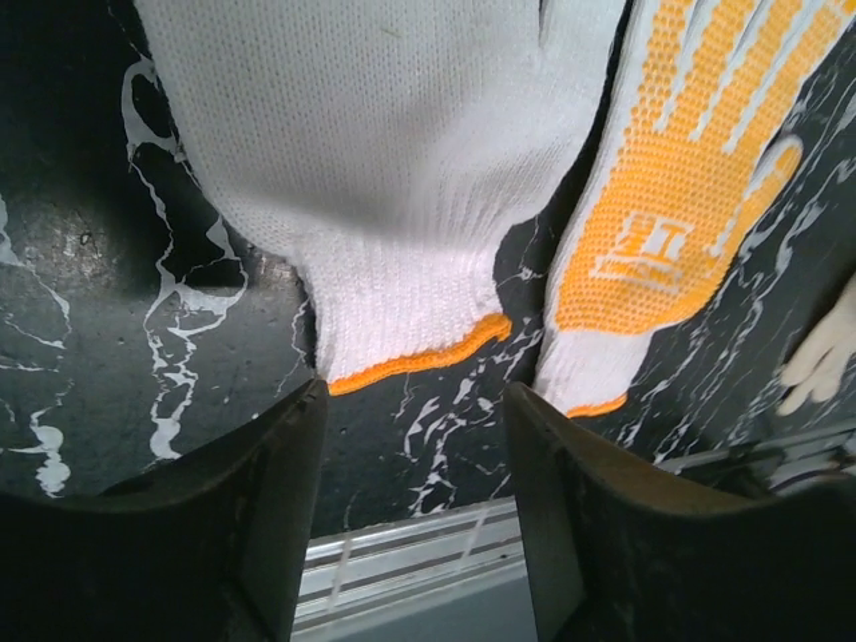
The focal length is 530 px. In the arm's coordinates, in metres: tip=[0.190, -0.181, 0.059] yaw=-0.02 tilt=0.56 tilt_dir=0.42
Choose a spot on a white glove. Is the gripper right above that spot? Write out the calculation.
White glove: at (816, 368)
Going straight down, the gripper lands at: (360, 322)
Error right in the picture ≈ 0.388 m
Error up in the picture ≈ -0.178 m
Picture right, in the arm's axes = (cos(yaw), sin(yaw)) = (cos(-0.02), sin(-0.02)) = (1.000, -0.020)
Picture up, in the arm's axes = (-sin(yaw), cos(yaw)) = (0.020, 1.000)
Move = error right · picture right + error up · picture up = 0.388 · (1.000, -0.020) + (-0.178) · (0.020, 1.000) = (0.384, -0.186) m
Target = tip + move = (0.190, -0.181) + (0.384, -0.186) = (0.574, -0.367) m
Length of the move = √(0.384² + (-0.186)²) = 0.427 m
Lined up (within 0.02 m)? 0.427 ≥ 0.02, so no
